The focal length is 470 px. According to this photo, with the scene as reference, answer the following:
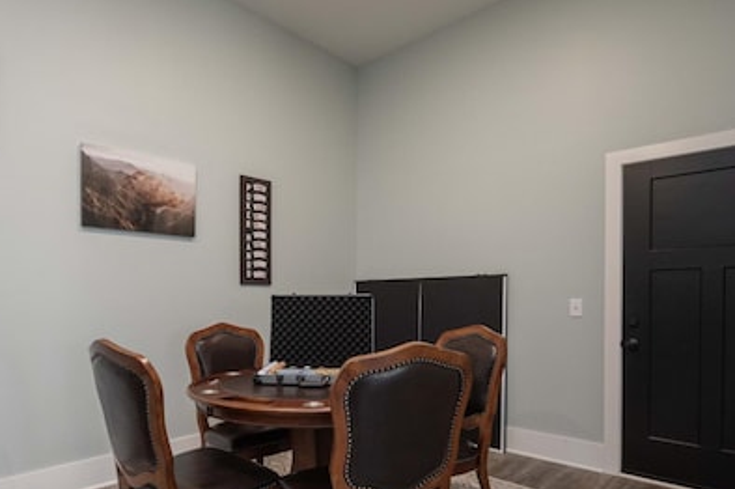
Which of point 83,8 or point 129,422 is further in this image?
point 83,8

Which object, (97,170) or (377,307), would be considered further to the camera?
(377,307)

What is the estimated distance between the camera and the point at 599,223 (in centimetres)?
341

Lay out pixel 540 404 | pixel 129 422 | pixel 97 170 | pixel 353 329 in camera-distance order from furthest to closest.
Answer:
pixel 540 404
pixel 97 170
pixel 353 329
pixel 129 422

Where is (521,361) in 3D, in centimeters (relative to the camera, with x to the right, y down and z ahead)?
(116, 91, 364)

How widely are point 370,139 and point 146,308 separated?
2.73 meters

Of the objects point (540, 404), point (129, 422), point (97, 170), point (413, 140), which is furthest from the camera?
point (413, 140)

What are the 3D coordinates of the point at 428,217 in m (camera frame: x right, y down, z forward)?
(0.51, -0.21, 4.30)

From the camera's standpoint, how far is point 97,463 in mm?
2680

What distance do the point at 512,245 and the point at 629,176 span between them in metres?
0.88

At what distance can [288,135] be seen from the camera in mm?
4212

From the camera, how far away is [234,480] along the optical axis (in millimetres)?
1697

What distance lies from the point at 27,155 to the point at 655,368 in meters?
4.01

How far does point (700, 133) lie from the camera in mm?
3139

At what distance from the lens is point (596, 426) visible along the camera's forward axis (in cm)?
326

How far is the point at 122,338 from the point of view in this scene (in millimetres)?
2908

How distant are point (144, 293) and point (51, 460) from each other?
1142 millimetres

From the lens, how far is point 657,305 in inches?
123

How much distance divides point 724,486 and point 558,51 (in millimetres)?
3018

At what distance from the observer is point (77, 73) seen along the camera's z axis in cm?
289

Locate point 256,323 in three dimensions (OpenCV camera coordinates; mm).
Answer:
(-925, 665, 3766)

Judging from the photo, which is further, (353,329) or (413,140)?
(413,140)

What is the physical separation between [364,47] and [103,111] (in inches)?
98.8
